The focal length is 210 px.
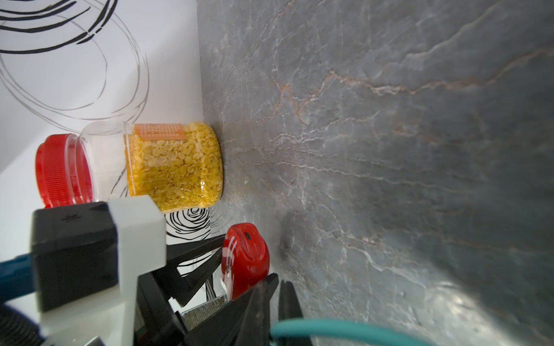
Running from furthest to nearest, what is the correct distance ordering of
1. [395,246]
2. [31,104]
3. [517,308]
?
[31,104] > [395,246] > [517,308]

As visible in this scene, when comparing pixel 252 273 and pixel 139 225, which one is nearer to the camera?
pixel 139 225

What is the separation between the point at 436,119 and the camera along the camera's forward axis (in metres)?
0.082

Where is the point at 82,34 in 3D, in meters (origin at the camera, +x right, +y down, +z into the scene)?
(-0.312, -0.207, 0.325)

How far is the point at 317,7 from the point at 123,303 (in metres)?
0.182

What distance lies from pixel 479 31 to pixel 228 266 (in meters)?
0.189

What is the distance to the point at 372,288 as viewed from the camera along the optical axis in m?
0.115

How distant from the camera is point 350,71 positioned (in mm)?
111

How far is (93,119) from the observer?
0.357m

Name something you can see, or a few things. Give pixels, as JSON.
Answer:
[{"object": "teal cable", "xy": [351, 332]}]

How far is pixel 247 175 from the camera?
0.244 m

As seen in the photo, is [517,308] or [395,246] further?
[395,246]

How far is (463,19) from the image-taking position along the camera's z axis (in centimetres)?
7.2

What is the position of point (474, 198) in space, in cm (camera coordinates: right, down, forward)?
(7.1, 0.8, 7.5)

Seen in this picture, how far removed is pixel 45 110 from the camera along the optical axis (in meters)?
0.324

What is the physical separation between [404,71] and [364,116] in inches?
0.95

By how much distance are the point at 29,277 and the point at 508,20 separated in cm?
18.5

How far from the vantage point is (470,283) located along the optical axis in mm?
79
